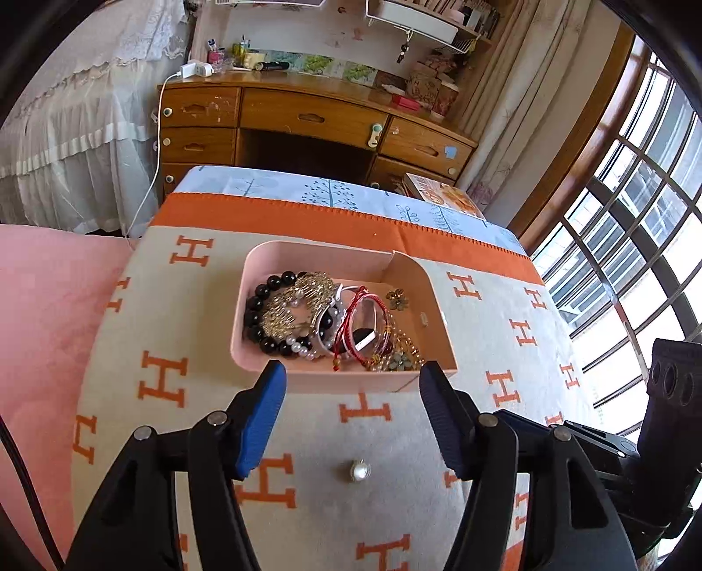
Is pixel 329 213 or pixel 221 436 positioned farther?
pixel 329 213

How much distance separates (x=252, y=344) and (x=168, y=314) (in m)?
0.091

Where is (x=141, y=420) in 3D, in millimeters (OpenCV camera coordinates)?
(-167, 98, 152)

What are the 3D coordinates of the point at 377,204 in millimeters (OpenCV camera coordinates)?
(45, -152, 417)

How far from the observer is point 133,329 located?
0.629ft

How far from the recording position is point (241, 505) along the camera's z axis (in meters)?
0.142

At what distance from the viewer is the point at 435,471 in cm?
19.4

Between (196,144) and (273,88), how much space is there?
1.160 feet

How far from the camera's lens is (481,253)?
1.366 feet

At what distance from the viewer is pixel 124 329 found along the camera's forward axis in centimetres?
18.8

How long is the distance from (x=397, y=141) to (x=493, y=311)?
73.5 cm

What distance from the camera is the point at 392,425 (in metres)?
0.213

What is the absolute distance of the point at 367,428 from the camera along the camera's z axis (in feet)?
0.677

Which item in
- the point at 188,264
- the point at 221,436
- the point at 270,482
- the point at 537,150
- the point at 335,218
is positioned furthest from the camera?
the point at 537,150

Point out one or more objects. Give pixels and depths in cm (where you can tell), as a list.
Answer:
- magazine (443, 198): 73.8 cm
- pink tray (316, 248): 25.6 cm
- blanket (505, 352): 30.0 cm
- wooden desk (307, 119): 74.3 cm
- black bead bracelet (253, 318)
- pink cover (48, 330)

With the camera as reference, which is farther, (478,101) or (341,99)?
(478,101)

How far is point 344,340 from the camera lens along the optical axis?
0.692 feet

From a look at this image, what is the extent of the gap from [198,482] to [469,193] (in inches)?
45.23
